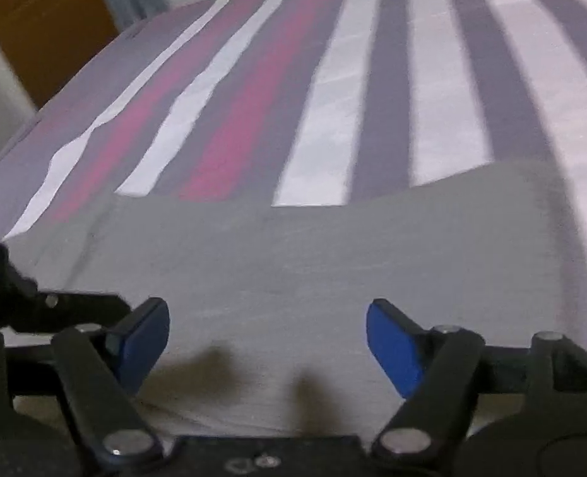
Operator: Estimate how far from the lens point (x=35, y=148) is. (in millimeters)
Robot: 725 millimeters
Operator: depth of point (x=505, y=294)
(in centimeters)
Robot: 22 centimeters
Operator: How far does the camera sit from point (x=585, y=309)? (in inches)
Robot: 8 inches
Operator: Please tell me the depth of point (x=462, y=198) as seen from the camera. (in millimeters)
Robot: 282 millimeters
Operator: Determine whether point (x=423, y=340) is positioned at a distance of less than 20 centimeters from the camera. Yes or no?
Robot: yes
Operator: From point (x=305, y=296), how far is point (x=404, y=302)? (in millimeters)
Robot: 59 millimeters
